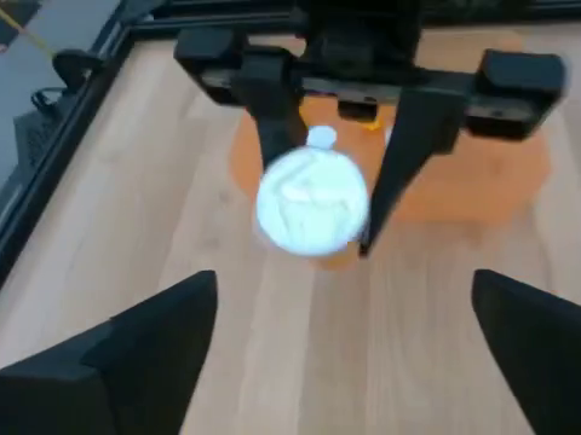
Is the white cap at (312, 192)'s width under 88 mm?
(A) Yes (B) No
A
